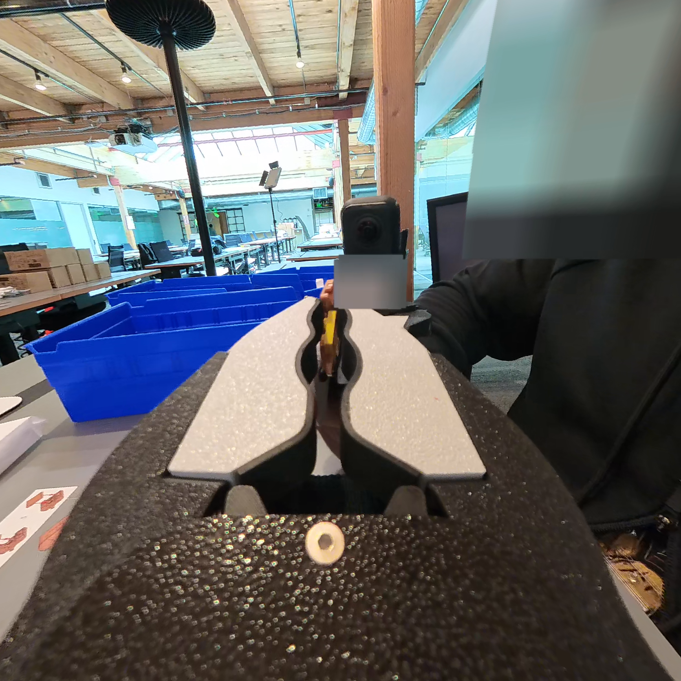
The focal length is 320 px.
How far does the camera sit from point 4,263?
2.14 m

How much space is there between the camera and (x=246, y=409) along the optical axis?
7.6 cm

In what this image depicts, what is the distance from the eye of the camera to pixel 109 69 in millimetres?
4294

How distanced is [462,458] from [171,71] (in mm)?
1869

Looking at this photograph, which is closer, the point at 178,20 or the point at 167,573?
the point at 167,573

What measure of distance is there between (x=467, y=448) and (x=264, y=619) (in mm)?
48

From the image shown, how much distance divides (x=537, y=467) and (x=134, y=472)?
8.1cm

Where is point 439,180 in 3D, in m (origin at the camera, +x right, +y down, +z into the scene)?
(1.536, -2.503, 4.884)

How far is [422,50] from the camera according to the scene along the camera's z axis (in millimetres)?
4274

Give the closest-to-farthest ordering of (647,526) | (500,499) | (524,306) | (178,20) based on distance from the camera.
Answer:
(500,499), (647,526), (524,306), (178,20)

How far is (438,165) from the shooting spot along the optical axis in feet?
16.19

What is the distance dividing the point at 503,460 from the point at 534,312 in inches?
14.96

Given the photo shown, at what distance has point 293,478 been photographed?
0.07 metres

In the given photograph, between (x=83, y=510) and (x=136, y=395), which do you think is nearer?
(x=83, y=510)

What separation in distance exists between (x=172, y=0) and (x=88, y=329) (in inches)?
59.35

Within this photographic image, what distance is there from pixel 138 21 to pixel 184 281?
48.32 inches

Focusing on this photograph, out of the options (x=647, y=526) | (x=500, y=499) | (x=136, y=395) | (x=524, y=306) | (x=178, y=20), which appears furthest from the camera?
(x=178, y=20)

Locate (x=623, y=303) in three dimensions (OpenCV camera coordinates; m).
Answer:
(0.248, -0.033, 0.285)

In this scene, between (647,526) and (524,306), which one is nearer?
(647,526)

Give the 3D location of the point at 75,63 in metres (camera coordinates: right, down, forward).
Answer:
(-3.632, -3.793, 4.049)

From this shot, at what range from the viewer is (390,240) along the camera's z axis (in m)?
0.24

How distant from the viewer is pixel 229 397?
7.9cm

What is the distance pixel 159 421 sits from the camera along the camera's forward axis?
72 millimetres
